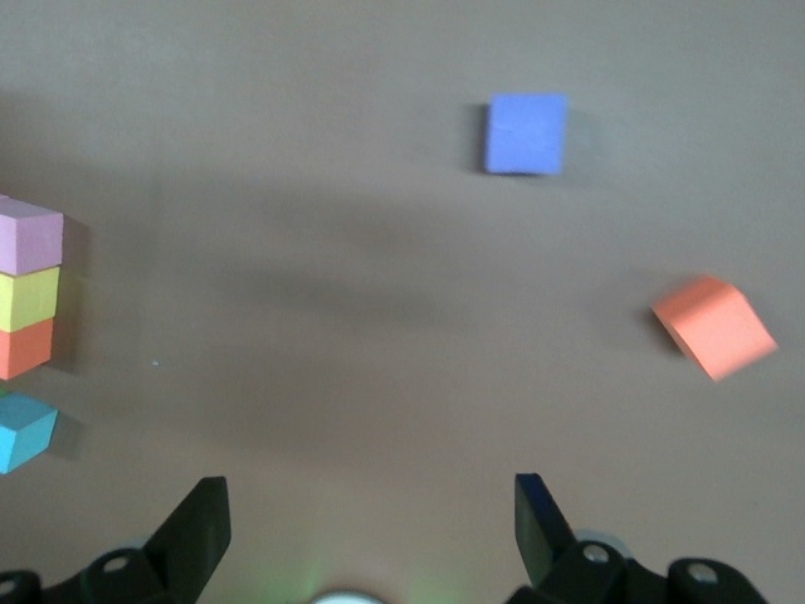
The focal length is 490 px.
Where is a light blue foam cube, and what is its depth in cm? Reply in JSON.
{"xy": [526, 125], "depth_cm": 38.6}
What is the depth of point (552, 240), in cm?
46.6
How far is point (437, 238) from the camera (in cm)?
48.0
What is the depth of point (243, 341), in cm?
54.0
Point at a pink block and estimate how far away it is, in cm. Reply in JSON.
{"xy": [708, 317], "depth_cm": 41.2}
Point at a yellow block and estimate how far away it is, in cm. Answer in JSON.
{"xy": [29, 295], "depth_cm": 51.9}
